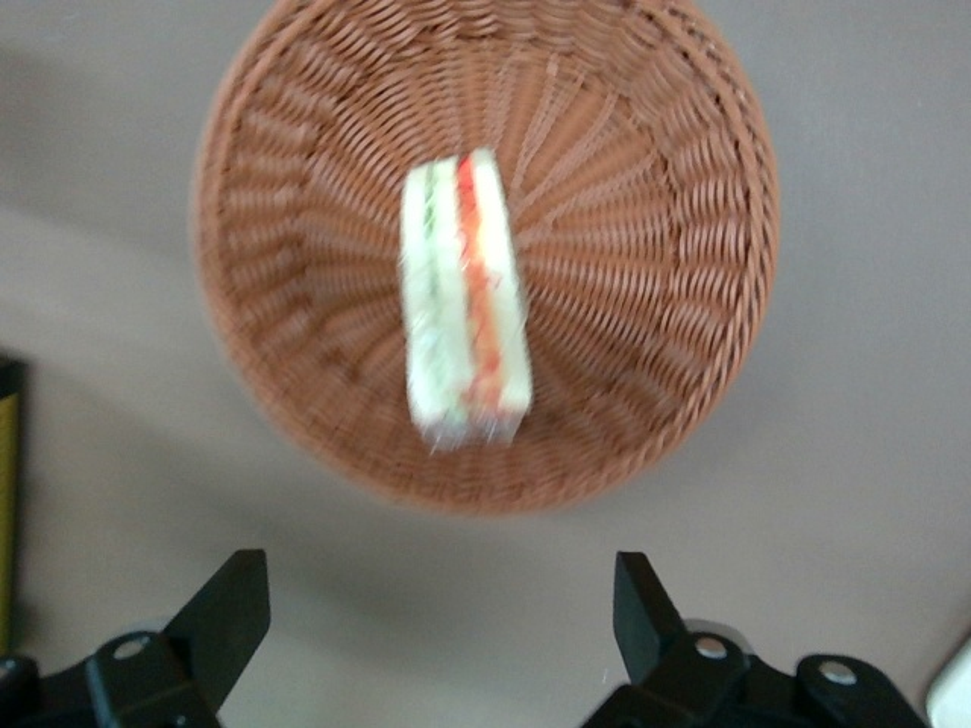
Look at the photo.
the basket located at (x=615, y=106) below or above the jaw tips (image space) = above
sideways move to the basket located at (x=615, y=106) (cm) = 8 to the right
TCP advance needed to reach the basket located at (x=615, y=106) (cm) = 18
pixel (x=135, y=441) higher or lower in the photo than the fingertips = higher
